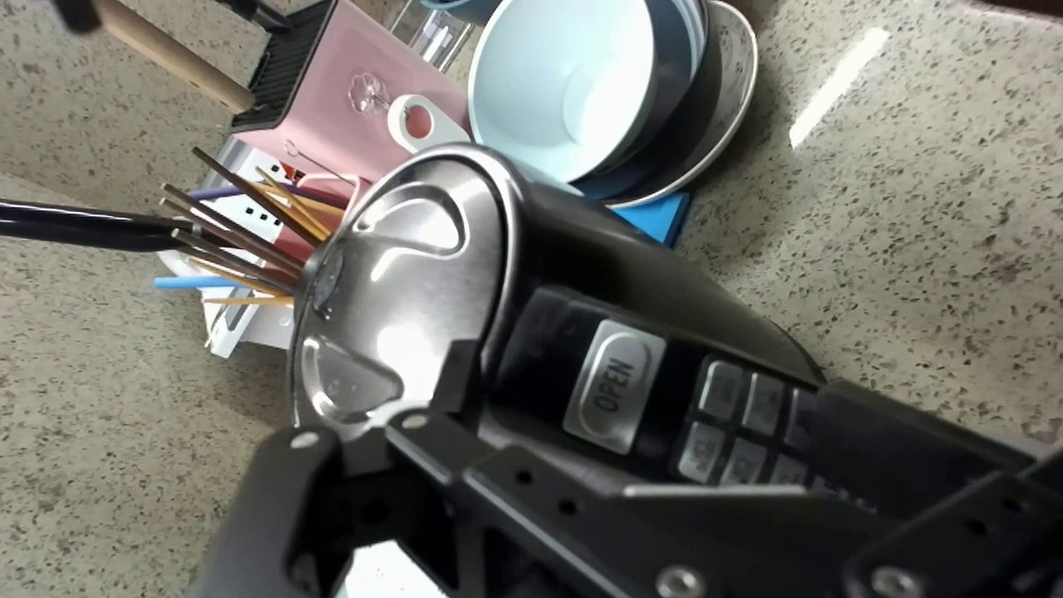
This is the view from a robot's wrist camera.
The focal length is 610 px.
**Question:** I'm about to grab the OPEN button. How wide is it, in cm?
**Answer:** approx. 2 centimetres

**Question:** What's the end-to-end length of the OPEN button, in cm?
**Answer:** approx. 3 centimetres

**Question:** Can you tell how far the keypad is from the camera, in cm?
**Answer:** approx. 15 centimetres

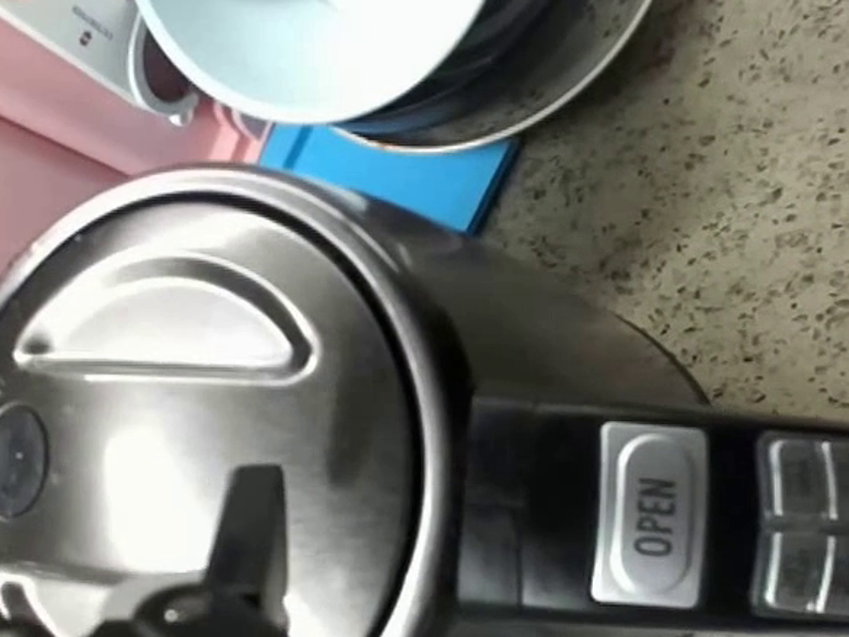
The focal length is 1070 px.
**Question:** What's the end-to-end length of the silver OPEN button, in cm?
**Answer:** approx. 3 centimetres

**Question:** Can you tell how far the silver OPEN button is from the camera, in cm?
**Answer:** approx. 17 centimetres

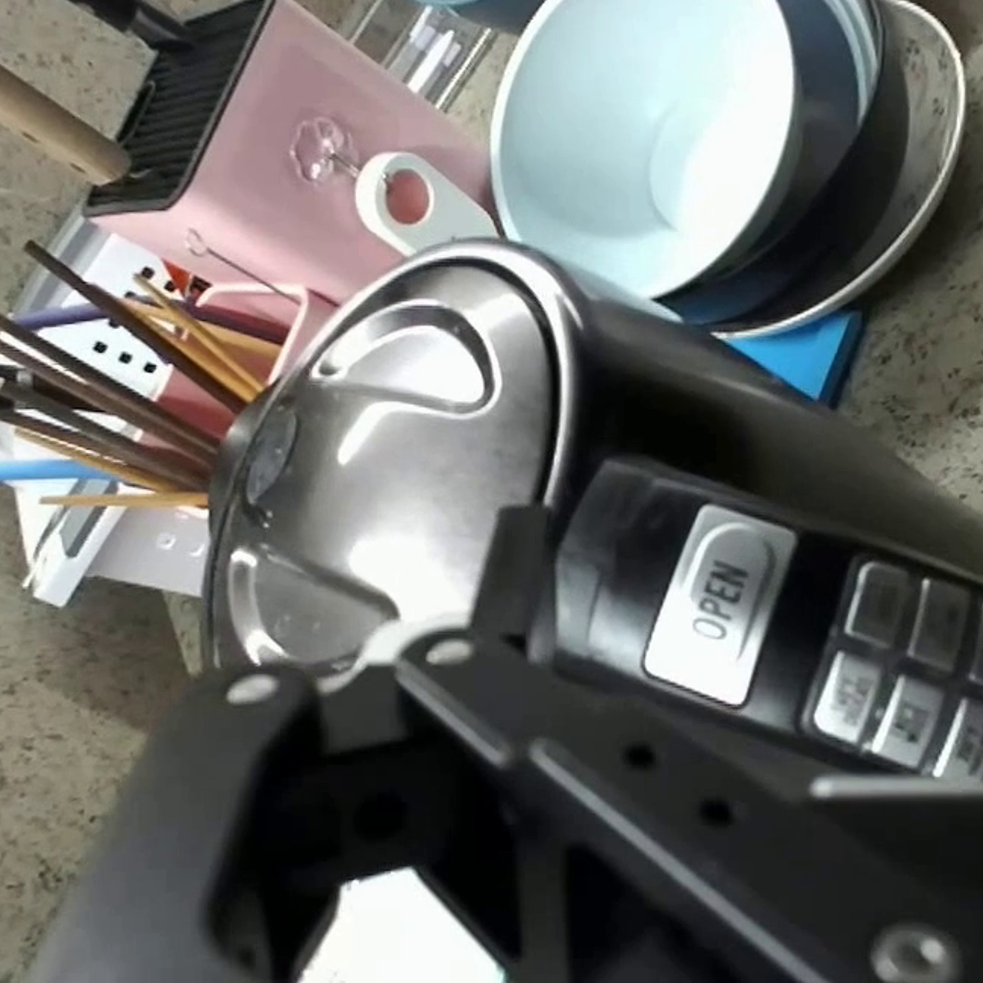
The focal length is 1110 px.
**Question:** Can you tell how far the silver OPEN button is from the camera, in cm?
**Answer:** approx. 18 centimetres

